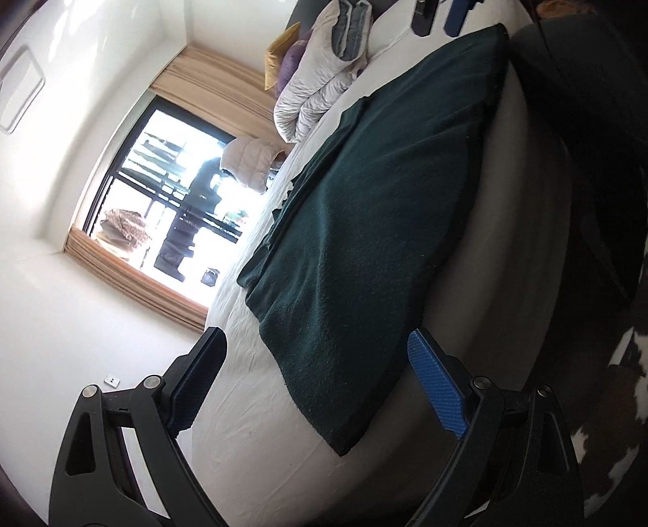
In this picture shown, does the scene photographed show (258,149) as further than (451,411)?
Yes

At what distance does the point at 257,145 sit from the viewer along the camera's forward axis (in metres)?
2.321

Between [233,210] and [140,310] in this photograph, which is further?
[233,210]

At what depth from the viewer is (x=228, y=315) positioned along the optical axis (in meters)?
0.534

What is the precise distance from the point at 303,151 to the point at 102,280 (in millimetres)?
2487

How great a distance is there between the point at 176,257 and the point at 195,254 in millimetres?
341

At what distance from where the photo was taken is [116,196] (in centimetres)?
256.2

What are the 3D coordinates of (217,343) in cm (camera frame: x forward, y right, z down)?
(10.2, -4.5, 3.6)

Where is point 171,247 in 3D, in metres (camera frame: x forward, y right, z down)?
(3.512, -2.334, -0.237)

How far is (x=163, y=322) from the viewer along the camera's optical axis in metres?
2.118

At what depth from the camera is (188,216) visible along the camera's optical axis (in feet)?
8.325

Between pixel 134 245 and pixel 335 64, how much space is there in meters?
3.137

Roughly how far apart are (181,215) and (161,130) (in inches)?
55.15

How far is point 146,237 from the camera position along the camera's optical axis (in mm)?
2745

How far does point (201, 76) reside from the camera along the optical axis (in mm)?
2133

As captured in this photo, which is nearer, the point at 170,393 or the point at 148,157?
the point at 170,393

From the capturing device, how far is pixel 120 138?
1943 millimetres

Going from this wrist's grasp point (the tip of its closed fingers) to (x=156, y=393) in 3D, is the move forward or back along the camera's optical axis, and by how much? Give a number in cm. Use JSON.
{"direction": "back", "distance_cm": 7.0}

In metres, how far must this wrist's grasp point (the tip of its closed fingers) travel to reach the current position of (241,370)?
0.249

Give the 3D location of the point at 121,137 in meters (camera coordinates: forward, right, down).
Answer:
(1.950, -2.265, -1.441)

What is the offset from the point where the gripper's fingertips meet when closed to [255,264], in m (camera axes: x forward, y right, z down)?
(0.389, -0.131, -0.031)

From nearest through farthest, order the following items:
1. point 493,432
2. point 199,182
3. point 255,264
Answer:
point 493,432
point 255,264
point 199,182

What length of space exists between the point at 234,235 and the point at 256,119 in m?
1.347

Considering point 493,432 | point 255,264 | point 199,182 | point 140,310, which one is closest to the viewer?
point 493,432

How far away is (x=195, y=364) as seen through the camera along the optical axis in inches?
3.18

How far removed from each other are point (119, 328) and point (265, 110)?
104.39 inches

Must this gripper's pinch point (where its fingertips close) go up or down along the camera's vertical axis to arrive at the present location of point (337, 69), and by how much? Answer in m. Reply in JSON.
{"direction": "up", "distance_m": 0.957}
